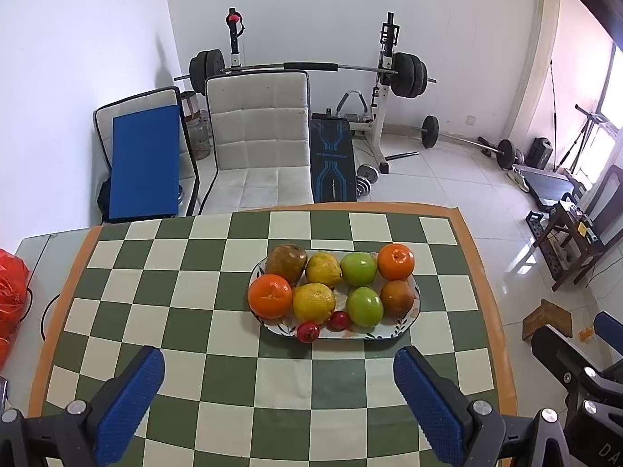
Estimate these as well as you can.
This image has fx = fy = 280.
### Judging by the image, how wide do you think the lemon @ <314, 303> is? Report lengths in cm.
6.1 centimeters

### How much distance separates the camera from the lemon @ <314, 303>? Report lengths in cm.
38.4 centimeters

